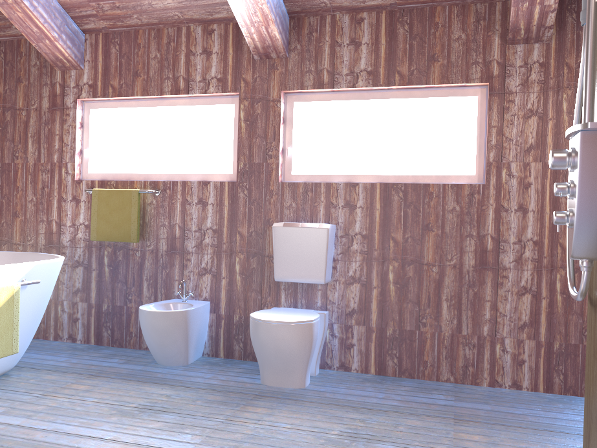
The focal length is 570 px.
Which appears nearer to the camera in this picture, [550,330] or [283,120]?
[550,330]

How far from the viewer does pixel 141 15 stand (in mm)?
3829

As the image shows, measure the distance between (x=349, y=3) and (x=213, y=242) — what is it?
5.65 ft

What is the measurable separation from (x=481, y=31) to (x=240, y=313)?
2.26 m

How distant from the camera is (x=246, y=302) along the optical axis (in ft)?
12.2

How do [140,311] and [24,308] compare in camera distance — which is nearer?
[24,308]

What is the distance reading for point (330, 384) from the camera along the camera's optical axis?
325 centimetres

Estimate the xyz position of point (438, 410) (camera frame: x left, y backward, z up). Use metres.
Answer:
(-0.69, -2.85, -0.93)

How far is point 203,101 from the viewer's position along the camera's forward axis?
3891 millimetres

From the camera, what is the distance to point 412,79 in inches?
135

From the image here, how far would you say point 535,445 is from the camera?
2443 millimetres

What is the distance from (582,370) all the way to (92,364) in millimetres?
2855

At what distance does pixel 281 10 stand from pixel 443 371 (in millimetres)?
2369

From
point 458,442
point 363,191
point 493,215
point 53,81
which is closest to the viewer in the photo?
point 458,442

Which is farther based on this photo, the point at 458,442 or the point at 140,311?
the point at 140,311

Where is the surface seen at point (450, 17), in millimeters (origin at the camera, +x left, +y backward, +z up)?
(-889, -3373, 1205)

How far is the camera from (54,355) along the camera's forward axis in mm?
3694

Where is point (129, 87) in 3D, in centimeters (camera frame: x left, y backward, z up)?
(118, -399, 95)

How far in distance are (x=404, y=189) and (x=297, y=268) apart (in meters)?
0.80

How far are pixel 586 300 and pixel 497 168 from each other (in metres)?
0.87

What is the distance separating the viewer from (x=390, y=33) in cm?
347

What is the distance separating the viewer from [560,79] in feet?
10.5

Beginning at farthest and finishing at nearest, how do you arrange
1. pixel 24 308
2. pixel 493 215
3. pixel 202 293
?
pixel 202 293, pixel 493 215, pixel 24 308
